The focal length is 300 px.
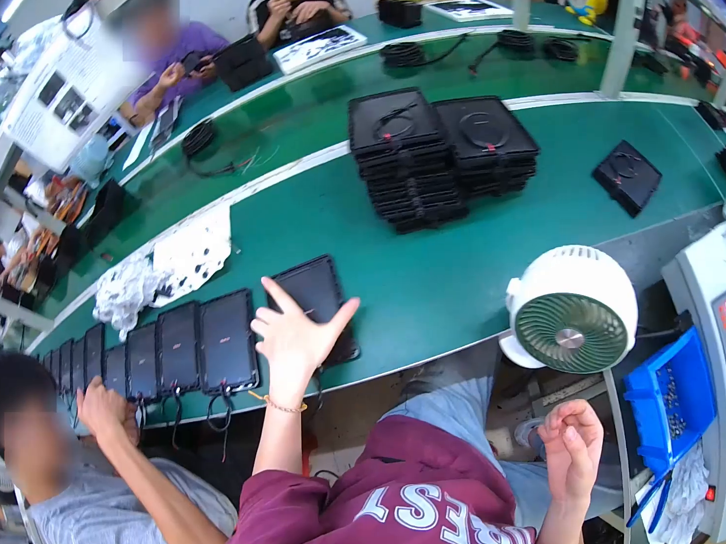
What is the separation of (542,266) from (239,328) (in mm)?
438

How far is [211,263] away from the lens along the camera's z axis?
0.53 m

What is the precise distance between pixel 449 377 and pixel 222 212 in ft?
1.88

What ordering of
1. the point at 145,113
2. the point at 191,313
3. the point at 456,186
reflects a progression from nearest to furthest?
the point at 456,186
the point at 191,313
the point at 145,113

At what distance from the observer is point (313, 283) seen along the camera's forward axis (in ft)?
1.50

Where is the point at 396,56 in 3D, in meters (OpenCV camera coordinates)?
(0.092, -0.608, 0.686)

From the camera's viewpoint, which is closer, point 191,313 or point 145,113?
point 191,313

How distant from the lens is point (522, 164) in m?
0.35

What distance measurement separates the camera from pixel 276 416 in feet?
1.00

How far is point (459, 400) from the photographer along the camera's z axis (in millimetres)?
496

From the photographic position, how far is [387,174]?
0.38m

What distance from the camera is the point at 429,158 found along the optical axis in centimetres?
36.3

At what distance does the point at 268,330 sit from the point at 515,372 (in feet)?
3.25

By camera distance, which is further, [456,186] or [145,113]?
[145,113]

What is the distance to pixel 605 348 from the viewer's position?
0.728 ft

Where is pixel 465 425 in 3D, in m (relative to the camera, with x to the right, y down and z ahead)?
(0.184, 0.271, 0.466)

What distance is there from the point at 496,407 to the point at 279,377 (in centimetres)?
100.7

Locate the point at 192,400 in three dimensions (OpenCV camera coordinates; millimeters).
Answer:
(-298, 217, 427)

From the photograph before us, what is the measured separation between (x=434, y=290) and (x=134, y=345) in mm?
631

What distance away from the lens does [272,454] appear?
0.30 meters

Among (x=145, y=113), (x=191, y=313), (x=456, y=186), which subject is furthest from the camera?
(x=145, y=113)

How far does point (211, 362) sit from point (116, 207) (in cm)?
82.3

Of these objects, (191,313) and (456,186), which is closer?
(456,186)
